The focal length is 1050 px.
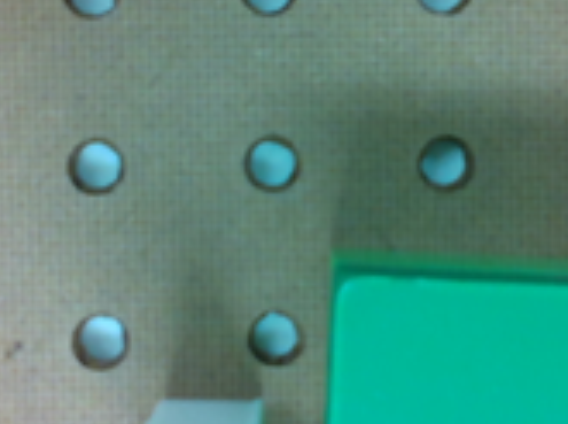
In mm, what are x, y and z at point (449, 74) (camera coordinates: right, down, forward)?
(24, -20, 150)

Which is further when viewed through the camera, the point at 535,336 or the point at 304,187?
the point at 304,187

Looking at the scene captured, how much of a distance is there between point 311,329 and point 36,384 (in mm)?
40

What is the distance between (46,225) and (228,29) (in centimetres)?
3.8

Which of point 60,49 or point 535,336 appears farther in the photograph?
point 60,49

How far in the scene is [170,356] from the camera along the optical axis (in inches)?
6.07

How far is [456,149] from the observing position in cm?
15.3

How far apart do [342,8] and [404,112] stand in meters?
0.017

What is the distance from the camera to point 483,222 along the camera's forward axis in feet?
0.498

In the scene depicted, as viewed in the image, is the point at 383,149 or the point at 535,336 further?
the point at 383,149

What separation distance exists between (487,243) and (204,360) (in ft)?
0.145

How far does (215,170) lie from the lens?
0.498 ft

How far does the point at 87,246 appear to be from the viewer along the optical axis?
0.503ft

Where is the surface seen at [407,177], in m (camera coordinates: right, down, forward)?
(0.018, -0.005, 0.151)

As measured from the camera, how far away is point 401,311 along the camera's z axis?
121 mm

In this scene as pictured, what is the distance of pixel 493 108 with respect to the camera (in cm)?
15.0

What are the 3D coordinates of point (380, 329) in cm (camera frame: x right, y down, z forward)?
(1.1, 1.3, 12.1)

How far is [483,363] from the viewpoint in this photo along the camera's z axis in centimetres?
12.1

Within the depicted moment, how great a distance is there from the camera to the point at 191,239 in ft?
0.501
